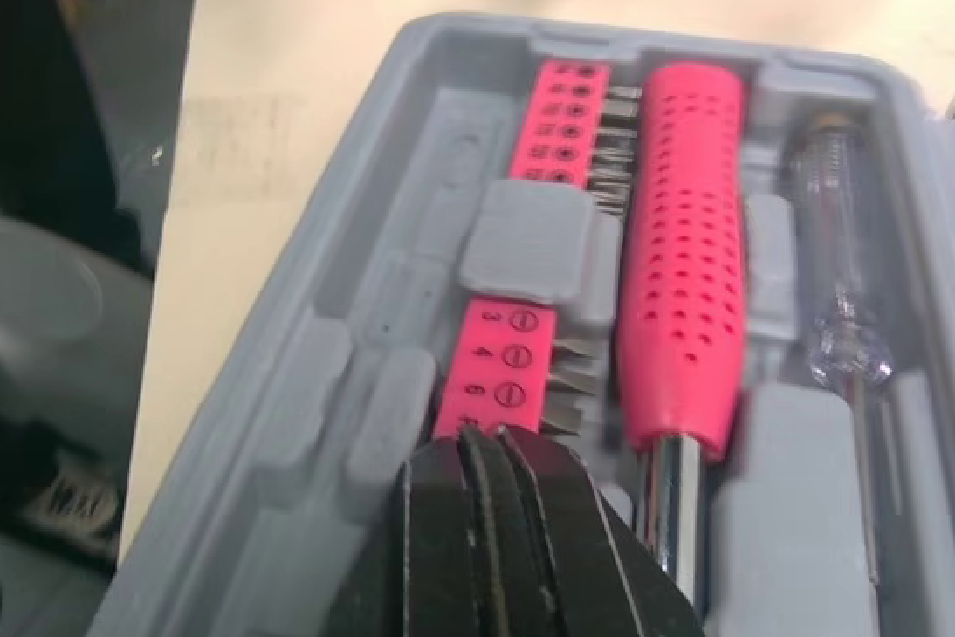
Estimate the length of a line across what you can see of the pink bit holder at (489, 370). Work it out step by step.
Actual size ~ 1.7 cm
Endpoints: (451, 364), (547, 379)
Size in the image = sqrt((547 - 451)**2 + (379 - 364)**2) = 97 px
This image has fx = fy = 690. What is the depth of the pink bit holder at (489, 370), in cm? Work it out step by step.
Depth = focal length * actual size / size in the image = 690 * 1.7 / 97 = 12.1 cm
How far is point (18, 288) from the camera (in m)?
0.297
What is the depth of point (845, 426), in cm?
11.3
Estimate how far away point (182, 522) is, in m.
0.099
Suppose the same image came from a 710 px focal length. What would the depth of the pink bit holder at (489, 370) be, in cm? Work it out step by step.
Depth = focal length * actual size / size in the image = 710 * 1.7 / 97 = 12.4 cm
